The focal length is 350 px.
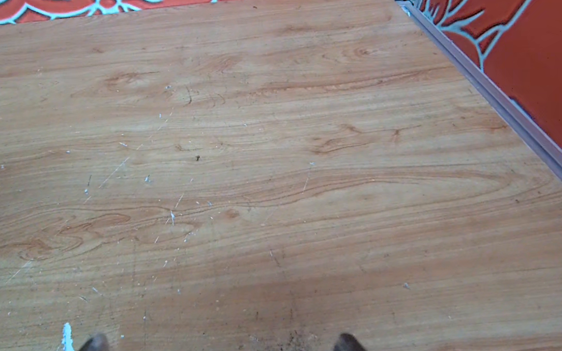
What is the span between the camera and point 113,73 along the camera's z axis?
36.5cm

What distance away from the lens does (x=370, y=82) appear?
15.12 inches

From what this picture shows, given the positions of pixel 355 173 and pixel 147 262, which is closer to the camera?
pixel 147 262

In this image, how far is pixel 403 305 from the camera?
0.244m

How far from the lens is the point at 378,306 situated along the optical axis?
241mm

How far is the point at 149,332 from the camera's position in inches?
8.38

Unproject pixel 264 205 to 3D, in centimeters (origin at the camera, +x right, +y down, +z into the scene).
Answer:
(-1.5, 2.2, 27.8)

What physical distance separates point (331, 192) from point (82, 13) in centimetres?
44.9

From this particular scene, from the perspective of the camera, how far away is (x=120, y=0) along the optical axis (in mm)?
472

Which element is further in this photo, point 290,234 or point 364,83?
point 364,83

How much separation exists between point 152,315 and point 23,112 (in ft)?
0.836

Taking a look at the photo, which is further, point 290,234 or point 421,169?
point 421,169

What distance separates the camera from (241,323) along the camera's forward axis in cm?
22.3

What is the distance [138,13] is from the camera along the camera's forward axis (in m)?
0.450

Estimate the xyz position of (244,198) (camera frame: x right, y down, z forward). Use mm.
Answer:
(-31, 16, 281)

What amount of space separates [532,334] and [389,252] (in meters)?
0.084

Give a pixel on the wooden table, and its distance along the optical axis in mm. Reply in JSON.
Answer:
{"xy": [272, 176], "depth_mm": 297}

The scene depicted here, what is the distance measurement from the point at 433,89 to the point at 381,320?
23.9 cm
